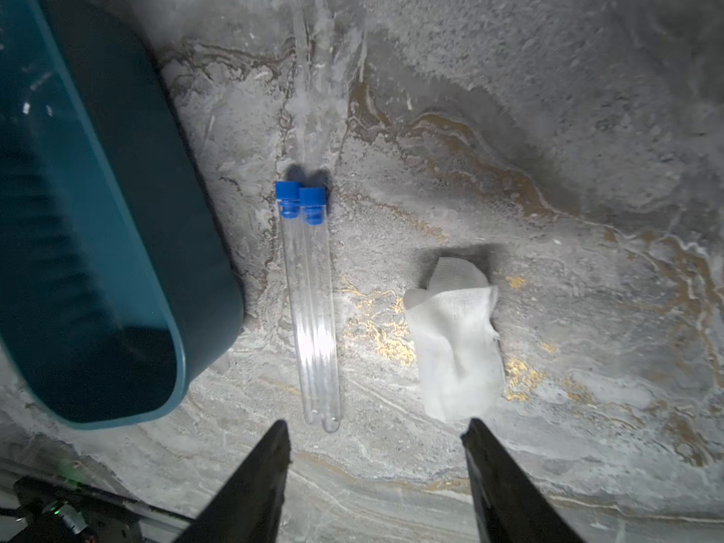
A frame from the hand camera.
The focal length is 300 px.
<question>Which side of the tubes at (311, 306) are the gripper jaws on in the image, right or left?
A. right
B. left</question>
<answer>A</answer>
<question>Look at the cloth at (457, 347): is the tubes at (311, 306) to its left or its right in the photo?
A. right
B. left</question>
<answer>B</answer>
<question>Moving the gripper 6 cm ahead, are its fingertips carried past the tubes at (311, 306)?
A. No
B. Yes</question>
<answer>A</answer>
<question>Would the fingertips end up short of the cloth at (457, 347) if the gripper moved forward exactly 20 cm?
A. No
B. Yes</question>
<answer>A</answer>
